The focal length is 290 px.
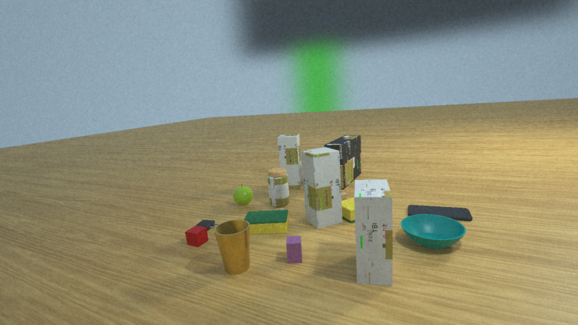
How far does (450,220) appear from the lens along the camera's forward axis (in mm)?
660

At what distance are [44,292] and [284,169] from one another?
625 millimetres

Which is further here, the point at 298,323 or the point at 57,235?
the point at 57,235

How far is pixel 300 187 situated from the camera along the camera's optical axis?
1.091 meters

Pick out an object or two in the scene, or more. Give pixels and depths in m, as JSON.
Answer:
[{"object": "box", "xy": [373, 232], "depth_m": 0.496}, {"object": "jar", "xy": [278, 187], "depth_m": 0.900}]

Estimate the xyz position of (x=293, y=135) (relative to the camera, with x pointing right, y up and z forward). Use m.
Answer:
(0.018, 0.097, 1.061)

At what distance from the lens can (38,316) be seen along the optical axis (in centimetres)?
50.9

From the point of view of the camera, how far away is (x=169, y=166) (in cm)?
167.1

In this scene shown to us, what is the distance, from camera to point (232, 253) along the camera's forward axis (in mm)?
566

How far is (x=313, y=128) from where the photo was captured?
2.965 meters

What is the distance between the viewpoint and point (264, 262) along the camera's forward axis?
61.7 cm

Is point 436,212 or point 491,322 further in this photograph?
point 436,212

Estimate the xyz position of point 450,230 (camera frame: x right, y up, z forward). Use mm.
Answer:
(359, -151, 651)

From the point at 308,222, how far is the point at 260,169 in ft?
2.216

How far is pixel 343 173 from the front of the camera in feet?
3.360

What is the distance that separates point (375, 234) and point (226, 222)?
301 millimetres

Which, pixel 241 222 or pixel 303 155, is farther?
pixel 303 155

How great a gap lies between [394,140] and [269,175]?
1.241 meters
